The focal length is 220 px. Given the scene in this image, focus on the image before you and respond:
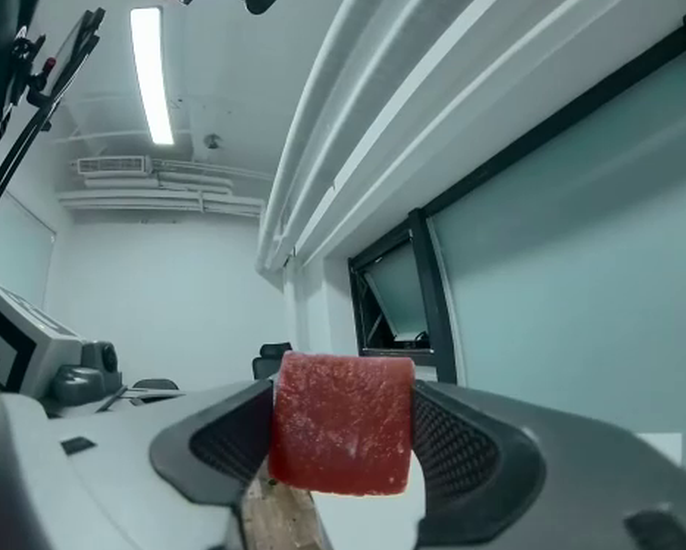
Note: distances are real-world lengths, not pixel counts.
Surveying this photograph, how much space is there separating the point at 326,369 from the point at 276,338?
2.819m

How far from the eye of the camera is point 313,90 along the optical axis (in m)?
0.720

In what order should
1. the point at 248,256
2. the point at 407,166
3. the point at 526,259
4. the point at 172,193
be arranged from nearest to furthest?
the point at 526,259, the point at 407,166, the point at 172,193, the point at 248,256

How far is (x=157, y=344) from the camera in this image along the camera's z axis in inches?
79.81

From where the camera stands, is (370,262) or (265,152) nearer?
(370,262)

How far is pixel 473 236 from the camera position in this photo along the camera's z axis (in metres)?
1.067

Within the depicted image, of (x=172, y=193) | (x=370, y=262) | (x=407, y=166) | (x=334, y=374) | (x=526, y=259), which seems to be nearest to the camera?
(x=334, y=374)

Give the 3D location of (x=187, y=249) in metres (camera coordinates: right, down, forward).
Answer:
(-1.972, -0.331, 2.465)

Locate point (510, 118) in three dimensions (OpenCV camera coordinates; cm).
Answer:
(65.9, -61.4, 64.9)

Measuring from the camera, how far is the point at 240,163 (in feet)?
7.991

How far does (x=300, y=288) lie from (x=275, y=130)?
1801mm

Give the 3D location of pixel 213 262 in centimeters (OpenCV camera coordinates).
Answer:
(-163.8, -16.2, 257.8)

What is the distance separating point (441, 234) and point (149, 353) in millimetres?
3084

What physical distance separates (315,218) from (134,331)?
2425mm

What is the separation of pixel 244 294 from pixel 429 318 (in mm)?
2254

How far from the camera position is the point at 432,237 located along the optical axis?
1.296m

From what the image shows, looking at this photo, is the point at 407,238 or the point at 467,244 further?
the point at 407,238

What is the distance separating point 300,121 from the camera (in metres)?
0.852

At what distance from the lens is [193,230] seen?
2552 mm

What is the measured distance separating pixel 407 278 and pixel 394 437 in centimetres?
164.2

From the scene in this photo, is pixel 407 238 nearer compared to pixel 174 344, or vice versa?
pixel 407 238

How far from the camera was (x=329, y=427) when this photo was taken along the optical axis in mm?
84

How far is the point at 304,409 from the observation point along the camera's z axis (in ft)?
0.283
